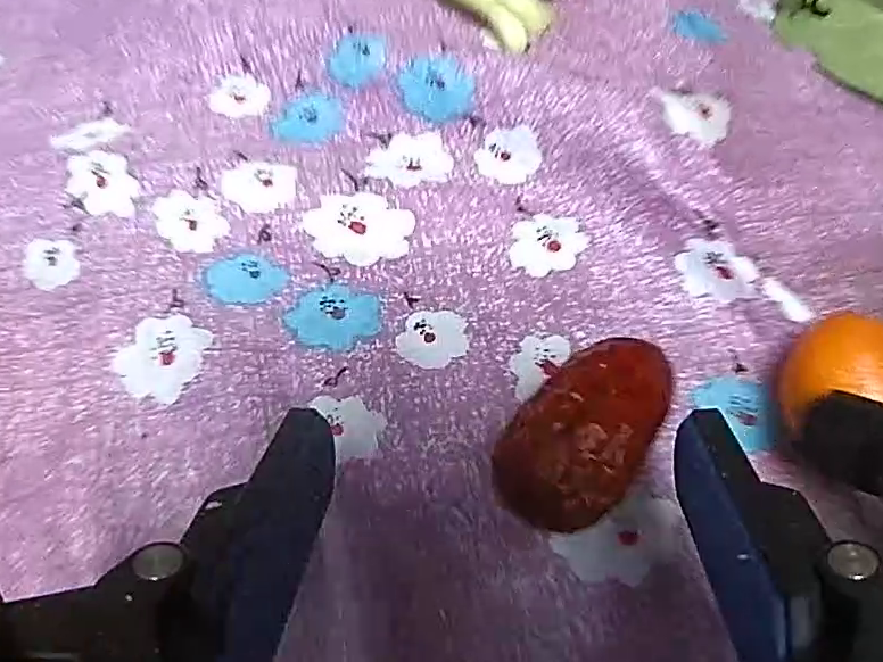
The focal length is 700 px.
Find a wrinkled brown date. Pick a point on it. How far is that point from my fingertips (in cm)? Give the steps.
Where the fingertips would meet: pixel (503, 421), depth ≈ 13.1 cm
Wrinkled brown date: pixel (574, 445), depth ≈ 12.3 cm
Forward = object depth - fingertip depth = 12.3 - 13.1 = -0.8 cm
Right of the fingertips ≈ 1.3 cm
Down from the fingertips ≈ 0.3 cm
Straight-line distance = sqrt(forward^2 + right^2 + down^2) = sqrt((-0.8)^2 + 1.3^2 + 0.3^2) = 1.6 cm
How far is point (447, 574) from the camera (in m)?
0.127
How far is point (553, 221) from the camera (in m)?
0.185
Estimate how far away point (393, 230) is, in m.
0.179
